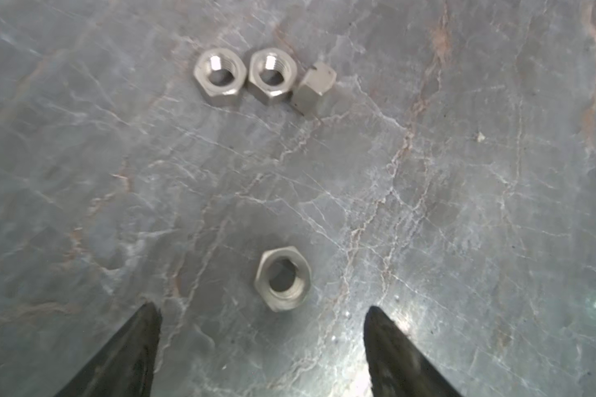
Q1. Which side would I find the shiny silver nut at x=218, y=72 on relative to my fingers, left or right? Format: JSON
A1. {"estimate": "left"}

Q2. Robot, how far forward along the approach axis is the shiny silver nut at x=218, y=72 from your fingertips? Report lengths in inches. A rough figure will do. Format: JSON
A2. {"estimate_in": 3}

